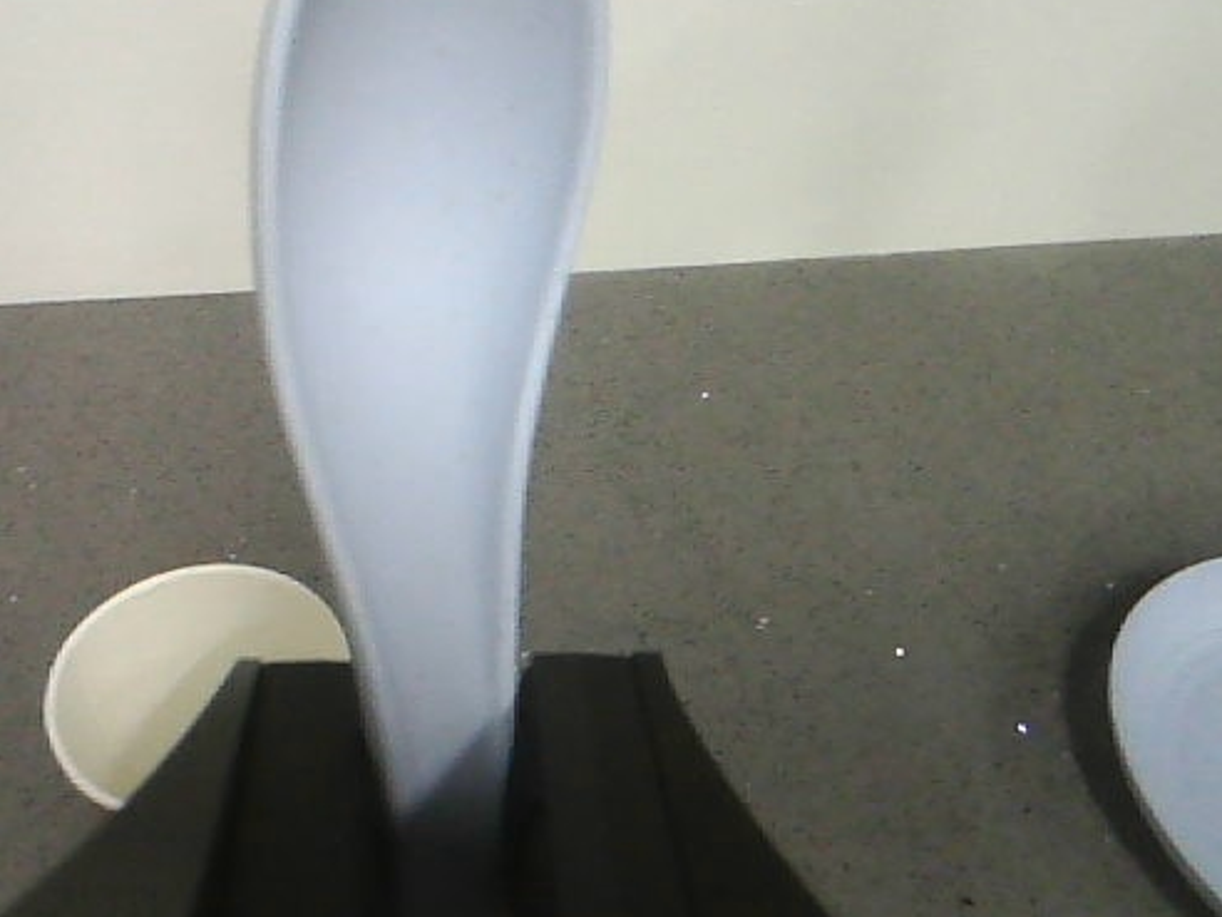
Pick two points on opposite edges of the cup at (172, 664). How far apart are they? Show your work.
Physical size ≈ 9.0 cm
Opposite edges: (51, 745), (300, 581)
Size in the image = √((300 - 51)² + (745 - 581)²) = 298 px
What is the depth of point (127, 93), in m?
0.636
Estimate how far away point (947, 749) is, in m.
0.501
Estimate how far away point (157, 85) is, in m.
0.636
